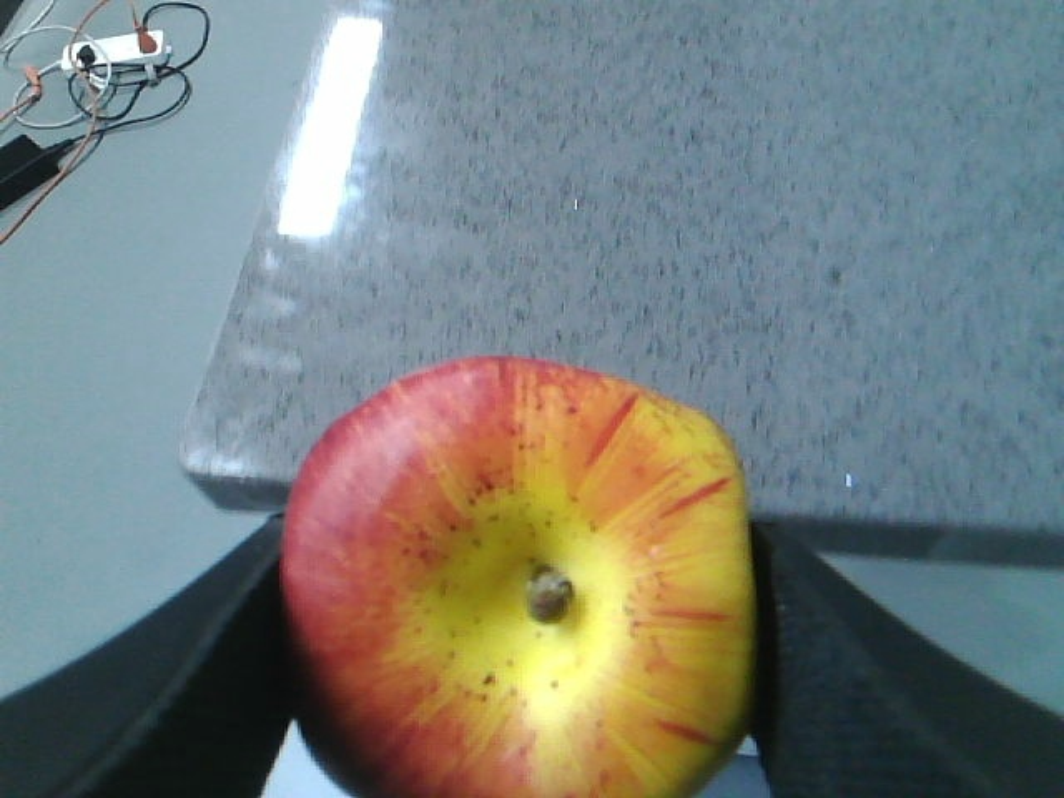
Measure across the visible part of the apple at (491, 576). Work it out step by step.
Actual size ≈ 5.6 cm
Edge pixels: (281, 576), (752, 576)
Size in the image = 752 − 281 = 471 px
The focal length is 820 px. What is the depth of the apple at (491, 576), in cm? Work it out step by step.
Depth = focal length × actual size / size in the image = 820 × 5.6 / 471 = 9.7 cm
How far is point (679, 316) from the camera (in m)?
0.343
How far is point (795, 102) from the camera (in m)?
0.410
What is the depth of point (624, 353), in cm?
33.4
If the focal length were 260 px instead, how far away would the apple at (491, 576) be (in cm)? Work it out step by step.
Depth = focal length × actual size / size in the image = 260 × 5.6 / 471 = 3.1 cm
